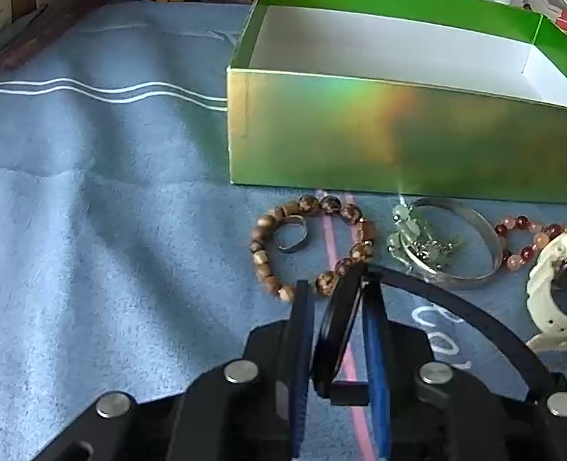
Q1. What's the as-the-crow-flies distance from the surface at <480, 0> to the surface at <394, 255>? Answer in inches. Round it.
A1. 11 in

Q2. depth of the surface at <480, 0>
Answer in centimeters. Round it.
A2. 31 cm

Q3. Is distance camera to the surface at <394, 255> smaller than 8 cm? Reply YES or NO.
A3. NO

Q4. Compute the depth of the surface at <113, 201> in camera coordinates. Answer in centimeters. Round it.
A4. 22 cm

